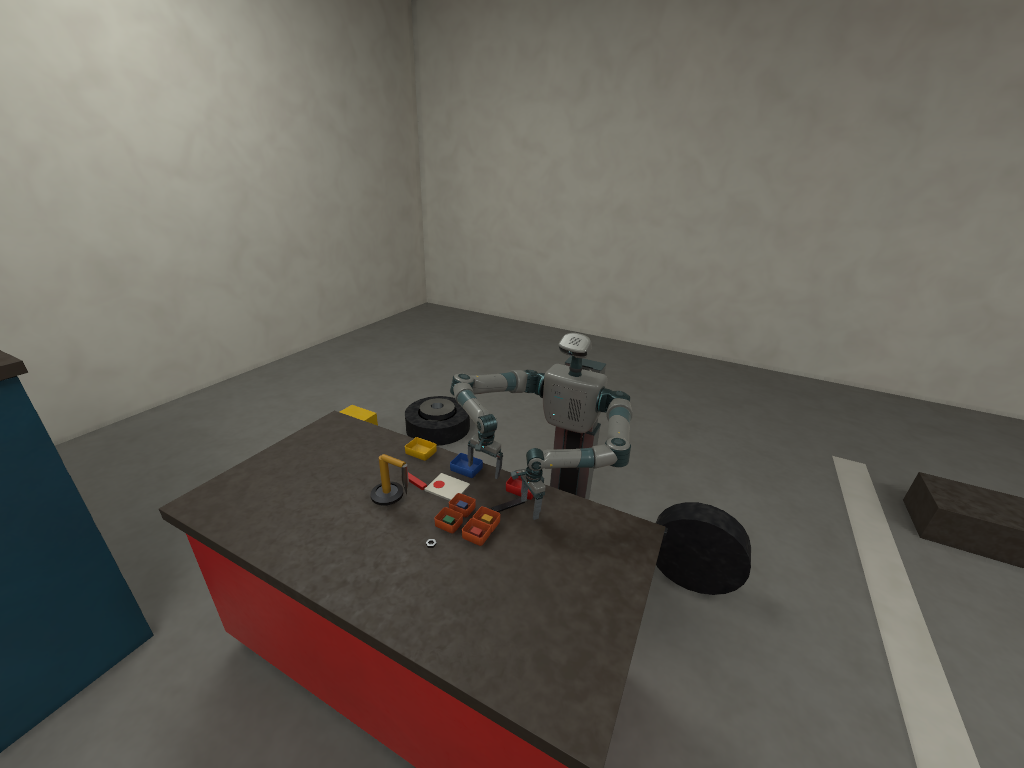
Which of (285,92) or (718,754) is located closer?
(718,754)

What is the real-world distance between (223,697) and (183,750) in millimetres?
210

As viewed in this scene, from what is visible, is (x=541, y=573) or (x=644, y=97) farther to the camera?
(x=644, y=97)

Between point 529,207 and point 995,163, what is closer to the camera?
point 995,163

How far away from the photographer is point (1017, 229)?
13.747 feet

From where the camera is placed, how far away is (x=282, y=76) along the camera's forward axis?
4619mm

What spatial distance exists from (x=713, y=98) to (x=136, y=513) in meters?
6.605

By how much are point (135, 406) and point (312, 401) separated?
1.555m

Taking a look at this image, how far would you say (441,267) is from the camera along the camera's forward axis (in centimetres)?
736.6

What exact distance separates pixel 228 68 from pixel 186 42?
368 mm

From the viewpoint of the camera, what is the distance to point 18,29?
2.974 m

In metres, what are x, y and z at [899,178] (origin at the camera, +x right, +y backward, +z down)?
(3.945, -4.423, -2.092)

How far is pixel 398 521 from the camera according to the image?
1775 mm

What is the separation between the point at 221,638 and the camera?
226.2 cm

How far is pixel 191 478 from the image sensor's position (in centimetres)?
335.9

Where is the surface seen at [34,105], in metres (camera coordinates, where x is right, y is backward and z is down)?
(-3.427, -3.118, -1.999)

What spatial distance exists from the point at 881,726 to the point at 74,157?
6243 mm

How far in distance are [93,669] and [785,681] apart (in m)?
3.344

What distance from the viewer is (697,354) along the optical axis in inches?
236.52

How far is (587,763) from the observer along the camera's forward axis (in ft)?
3.536

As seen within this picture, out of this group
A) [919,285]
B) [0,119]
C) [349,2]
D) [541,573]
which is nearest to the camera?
[541,573]

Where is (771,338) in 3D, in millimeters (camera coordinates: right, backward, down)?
(3295, -5516, -578)

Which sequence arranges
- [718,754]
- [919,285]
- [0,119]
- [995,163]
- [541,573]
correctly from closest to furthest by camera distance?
[541,573]
[718,754]
[0,119]
[995,163]
[919,285]
